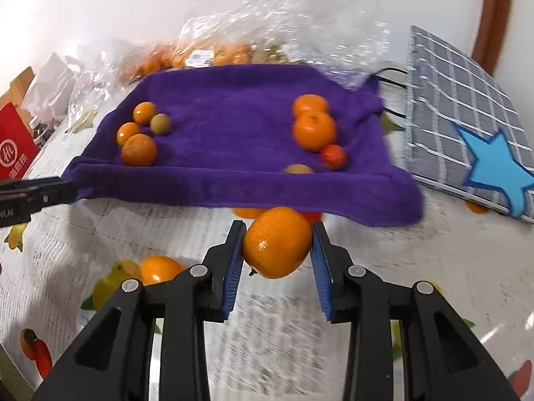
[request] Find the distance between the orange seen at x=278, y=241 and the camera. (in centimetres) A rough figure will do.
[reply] Approximately 10 cm.
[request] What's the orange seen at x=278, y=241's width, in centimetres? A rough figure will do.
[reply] About 3 cm.
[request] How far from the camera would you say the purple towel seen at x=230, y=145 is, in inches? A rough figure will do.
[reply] Its depth is about 10 in.
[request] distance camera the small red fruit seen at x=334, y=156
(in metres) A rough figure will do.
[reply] The camera is 0.21 m from the small red fruit seen at x=334, y=156.
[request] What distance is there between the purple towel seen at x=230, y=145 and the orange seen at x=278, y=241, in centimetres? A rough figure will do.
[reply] My estimate is 16 cm.
